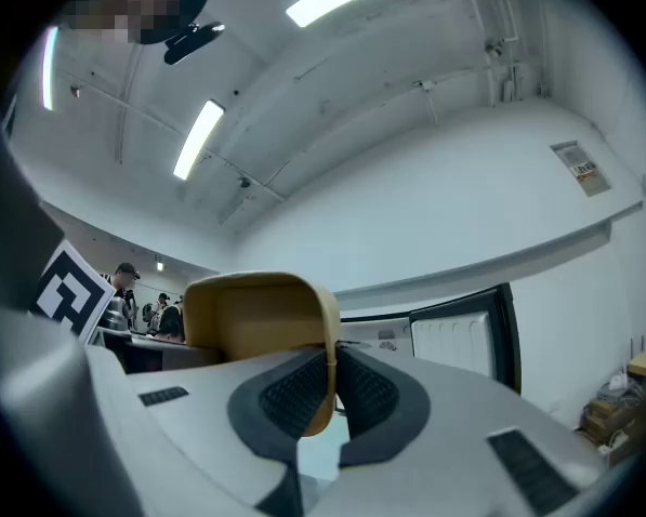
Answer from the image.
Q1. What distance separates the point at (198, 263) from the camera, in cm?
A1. Looks like 267.4 centimeters.

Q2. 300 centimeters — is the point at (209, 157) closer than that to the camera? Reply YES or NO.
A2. YES.

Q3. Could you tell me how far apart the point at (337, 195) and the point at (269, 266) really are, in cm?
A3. That's roughly 123.5 centimeters.

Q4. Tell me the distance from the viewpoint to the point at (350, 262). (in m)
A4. 1.362 meters from the camera.

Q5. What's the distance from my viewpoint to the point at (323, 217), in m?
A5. Roughly 1.753 meters from the viewpoint.

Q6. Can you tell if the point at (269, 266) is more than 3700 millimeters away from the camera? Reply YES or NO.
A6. NO.

